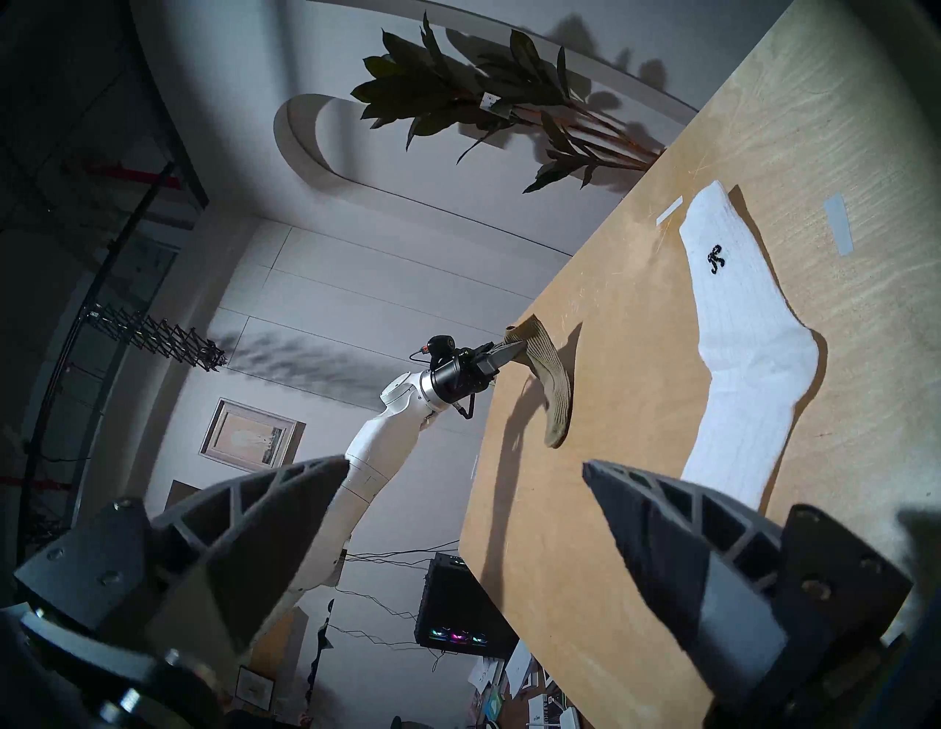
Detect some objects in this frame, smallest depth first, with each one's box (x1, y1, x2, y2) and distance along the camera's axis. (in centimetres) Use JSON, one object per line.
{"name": "white sock", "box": [680, 181, 818, 509], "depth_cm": 20.6}
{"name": "green leafy plant", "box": [351, 14, 662, 193], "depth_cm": 132.2}
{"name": "framed picture", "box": [201, 399, 305, 471], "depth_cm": 221.2}

